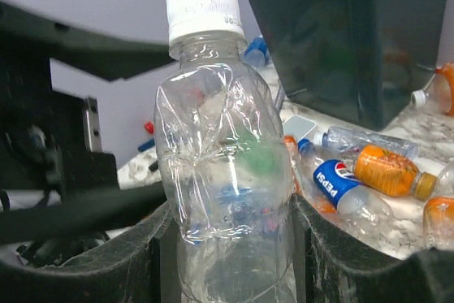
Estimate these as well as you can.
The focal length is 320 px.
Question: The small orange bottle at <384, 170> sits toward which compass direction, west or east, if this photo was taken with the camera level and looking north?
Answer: east

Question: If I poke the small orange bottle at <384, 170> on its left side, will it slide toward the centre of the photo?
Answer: no

